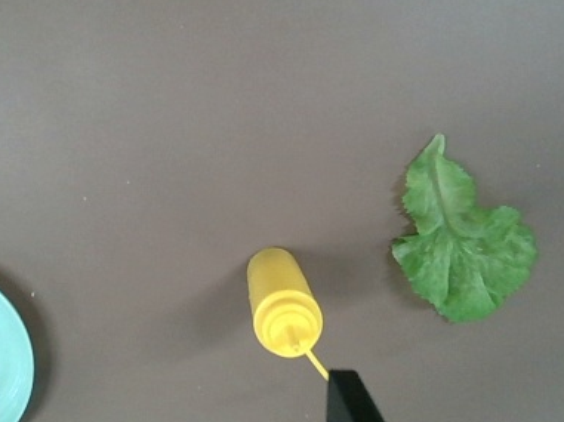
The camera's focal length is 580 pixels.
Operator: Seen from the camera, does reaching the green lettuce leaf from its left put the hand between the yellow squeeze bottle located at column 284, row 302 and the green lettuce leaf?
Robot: yes
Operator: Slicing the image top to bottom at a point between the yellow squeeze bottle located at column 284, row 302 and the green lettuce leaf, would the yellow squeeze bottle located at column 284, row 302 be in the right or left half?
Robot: left
